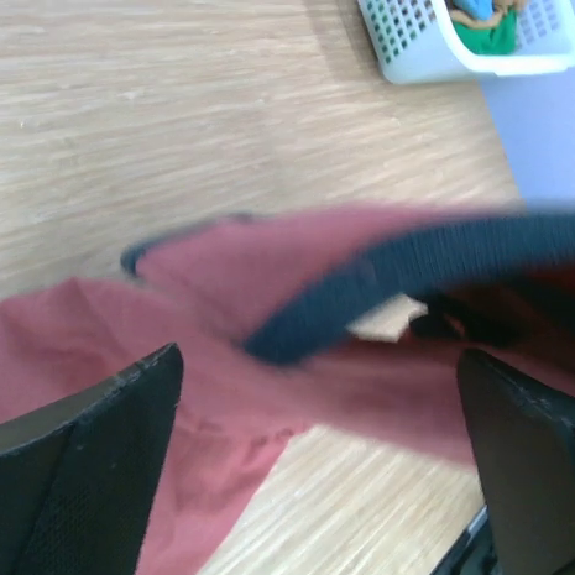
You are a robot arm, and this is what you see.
Tell the distance of the fingers tips to the white basket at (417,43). Answer: roughly 367 mm
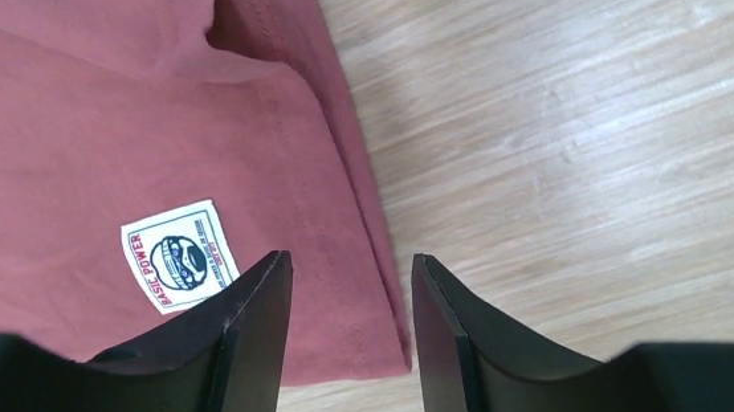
Tell the distance of the fingers tips to the red cloth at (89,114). Answer: roughly 116 mm
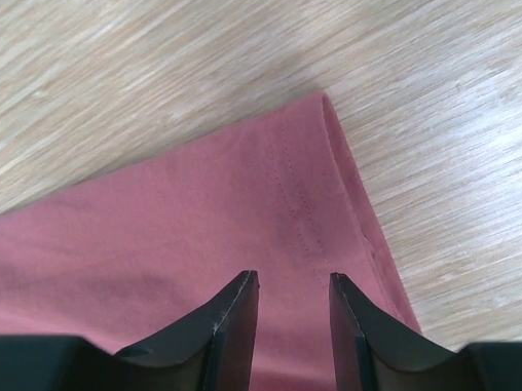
Tell the distance of the fingers tips to the red cloth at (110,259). Answer: roughly 104 mm
